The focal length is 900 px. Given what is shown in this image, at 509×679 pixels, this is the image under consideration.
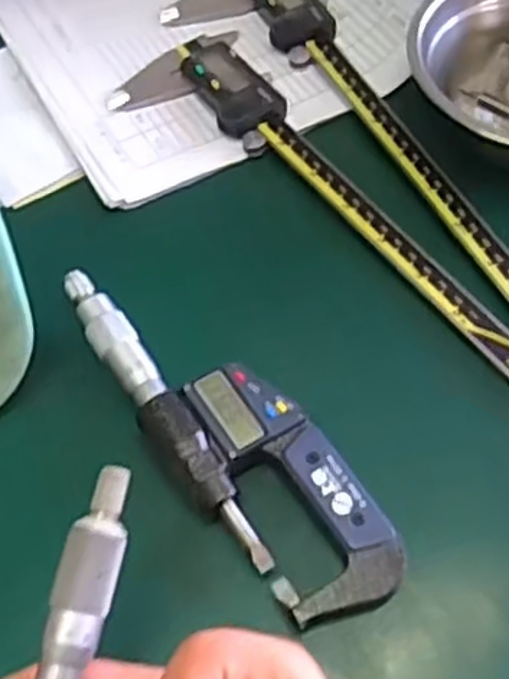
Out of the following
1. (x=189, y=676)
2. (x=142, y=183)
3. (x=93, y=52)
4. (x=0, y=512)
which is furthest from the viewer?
(x=93, y=52)

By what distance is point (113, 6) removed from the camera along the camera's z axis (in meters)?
0.51

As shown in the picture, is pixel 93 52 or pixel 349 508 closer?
pixel 349 508

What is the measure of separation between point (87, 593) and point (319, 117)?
0.929 feet

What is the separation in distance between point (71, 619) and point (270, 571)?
3.59 inches

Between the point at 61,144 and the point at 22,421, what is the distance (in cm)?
14.9

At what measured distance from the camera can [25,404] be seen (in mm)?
391

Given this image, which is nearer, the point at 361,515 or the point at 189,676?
the point at 189,676

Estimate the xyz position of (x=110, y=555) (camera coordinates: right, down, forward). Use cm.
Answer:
(-4.5, 6.7, 28.2)

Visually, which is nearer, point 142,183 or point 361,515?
point 361,515

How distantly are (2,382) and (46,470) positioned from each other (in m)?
0.05

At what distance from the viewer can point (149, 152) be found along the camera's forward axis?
45.2cm

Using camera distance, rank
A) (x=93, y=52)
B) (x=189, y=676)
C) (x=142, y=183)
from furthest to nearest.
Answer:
(x=93, y=52), (x=142, y=183), (x=189, y=676)

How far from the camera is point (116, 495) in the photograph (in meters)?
0.29

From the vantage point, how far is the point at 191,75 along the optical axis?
1.542 feet

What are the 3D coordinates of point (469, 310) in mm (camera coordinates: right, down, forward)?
(95, -13, 399)

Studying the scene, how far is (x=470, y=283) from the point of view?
16.01 inches

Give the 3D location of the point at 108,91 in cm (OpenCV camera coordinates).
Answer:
(-7.6, -13.0, 47.2)

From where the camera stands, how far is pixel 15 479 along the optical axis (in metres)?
0.39

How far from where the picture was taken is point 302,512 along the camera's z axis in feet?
1.19

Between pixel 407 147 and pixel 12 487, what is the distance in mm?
246

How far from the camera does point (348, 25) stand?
1.624 ft

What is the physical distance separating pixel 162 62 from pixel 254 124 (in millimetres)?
68
